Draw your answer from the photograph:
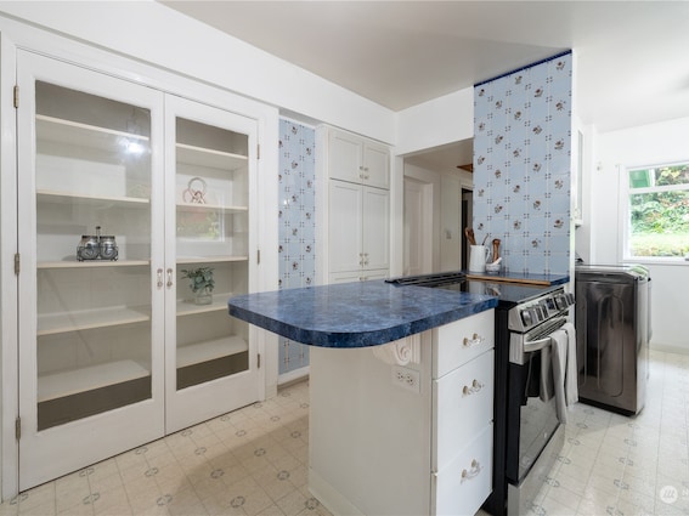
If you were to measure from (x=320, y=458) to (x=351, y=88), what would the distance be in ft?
9.16

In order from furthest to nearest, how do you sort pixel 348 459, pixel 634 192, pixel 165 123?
pixel 634 192 > pixel 165 123 > pixel 348 459

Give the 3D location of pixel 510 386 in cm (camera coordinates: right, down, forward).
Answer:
(70, 54, 134)

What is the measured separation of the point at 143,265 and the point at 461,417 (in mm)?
1867

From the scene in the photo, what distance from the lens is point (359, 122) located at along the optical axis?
3.04 meters

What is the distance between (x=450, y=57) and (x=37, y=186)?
103 inches

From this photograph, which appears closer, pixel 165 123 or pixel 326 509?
pixel 326 509

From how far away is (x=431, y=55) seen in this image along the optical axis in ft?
7.69

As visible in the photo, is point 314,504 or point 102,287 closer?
point 314,504

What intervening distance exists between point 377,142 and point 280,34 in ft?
4.39

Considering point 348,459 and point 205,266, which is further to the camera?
point 205,266

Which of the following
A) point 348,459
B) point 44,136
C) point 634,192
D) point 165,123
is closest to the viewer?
point 348,459

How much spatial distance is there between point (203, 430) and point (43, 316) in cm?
107

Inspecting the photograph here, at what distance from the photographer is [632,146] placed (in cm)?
355

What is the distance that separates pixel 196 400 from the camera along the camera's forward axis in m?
2.15

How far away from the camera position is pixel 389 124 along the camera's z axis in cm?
334

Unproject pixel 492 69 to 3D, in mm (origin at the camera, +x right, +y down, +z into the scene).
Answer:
(1158, -1464, 2495)

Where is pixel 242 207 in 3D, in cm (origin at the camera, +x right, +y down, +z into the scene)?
(-72, -36, 239)

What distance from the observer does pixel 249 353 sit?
240cm

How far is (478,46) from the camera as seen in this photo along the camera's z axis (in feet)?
7.29

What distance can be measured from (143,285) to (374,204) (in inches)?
81.2

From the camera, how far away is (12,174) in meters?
1.57

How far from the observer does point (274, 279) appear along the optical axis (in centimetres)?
250
